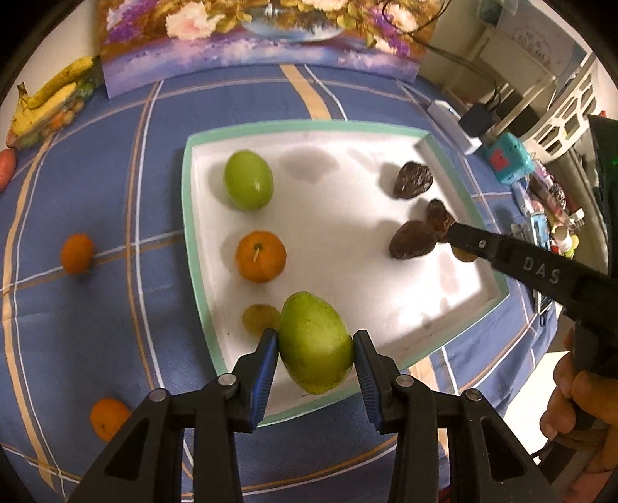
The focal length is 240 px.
Distance of the spot at column 311, row 193 from the lens? 20.6 cm.
The green mango at column 314, row 343 is how far from the camera? 10.3 cm.
Depth reading at the spot at column 384, row 194? 22.8 cm.
How far does the spot at column 367, row 372 lie from the point of view of this shot? 8.5 cm.
I want to know how far the spot at column 306, row 262 is from the camera. 18.5 cm.
the depth at the spot at column 398, row 417? 6.1 cm.
how far the green mango at column 314, row 343 from the spot at column 231, row 241 11.2 cm.
The spot at column 228, row 326 — depth? 15.7 cm.
